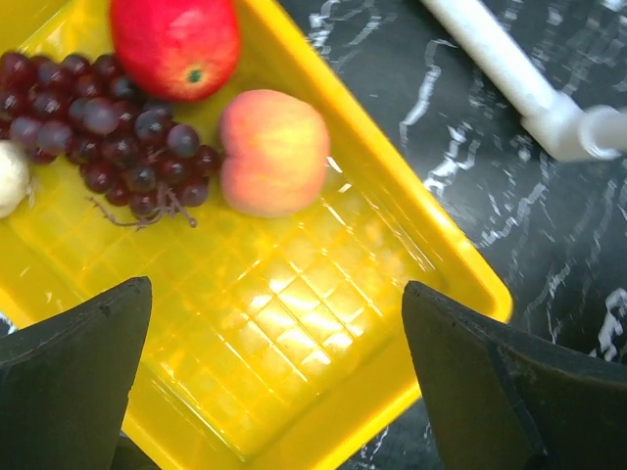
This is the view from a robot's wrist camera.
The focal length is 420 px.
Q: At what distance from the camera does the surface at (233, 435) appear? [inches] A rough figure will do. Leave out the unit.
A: 13
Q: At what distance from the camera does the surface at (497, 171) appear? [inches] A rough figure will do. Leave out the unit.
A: 13
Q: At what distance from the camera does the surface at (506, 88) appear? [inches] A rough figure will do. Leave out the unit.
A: 12
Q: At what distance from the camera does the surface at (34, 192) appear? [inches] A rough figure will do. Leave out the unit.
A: 11
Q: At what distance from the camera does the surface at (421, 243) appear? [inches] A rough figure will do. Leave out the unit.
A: 12
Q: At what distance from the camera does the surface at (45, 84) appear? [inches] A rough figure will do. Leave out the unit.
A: 10
